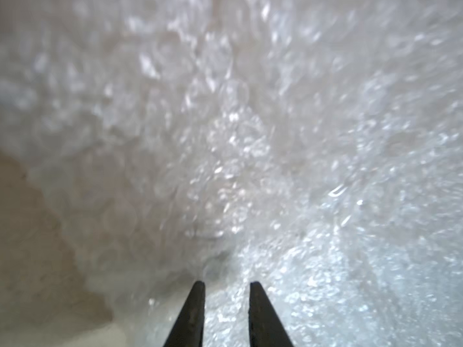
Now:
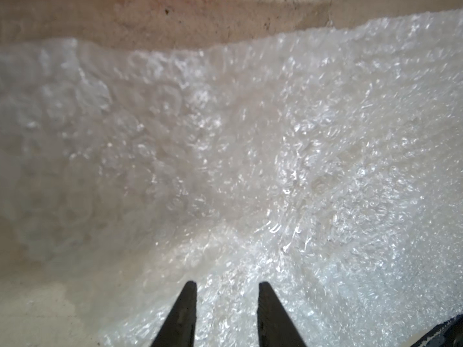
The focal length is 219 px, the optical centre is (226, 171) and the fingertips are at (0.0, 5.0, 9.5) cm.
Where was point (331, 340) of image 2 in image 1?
[381, 346]
